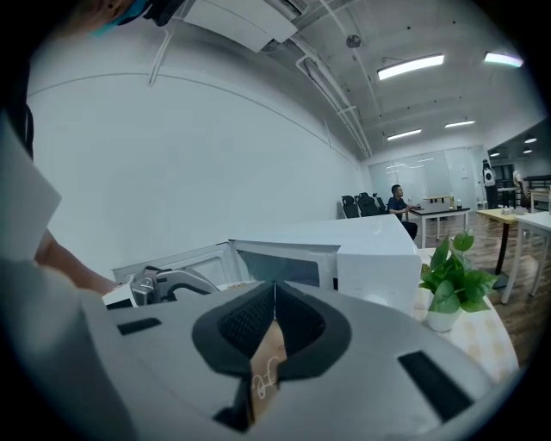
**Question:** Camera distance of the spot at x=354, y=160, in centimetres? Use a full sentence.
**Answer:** The camera sees the spot at x=354, y=160 at a depth of 340.5 centimetres.

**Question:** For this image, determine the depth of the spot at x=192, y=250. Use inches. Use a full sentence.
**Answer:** The depth of the spot at x=192, y=250 is 12.9 inches.

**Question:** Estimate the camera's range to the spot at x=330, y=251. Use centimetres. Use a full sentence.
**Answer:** The distance from the camera to the spot at x=330, y=251 is 18.6 centimetres.

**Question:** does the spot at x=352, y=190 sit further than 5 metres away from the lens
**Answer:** No

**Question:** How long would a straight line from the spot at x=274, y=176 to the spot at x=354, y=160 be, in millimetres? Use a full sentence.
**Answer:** Going straight from the spot at x=274, y=176 to the spot at x=354, y=160 covers 3627 millimetres.

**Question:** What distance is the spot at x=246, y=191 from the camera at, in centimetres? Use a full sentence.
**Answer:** The spot at x=246, y=191 is at a depth of 89.9 centimetres.

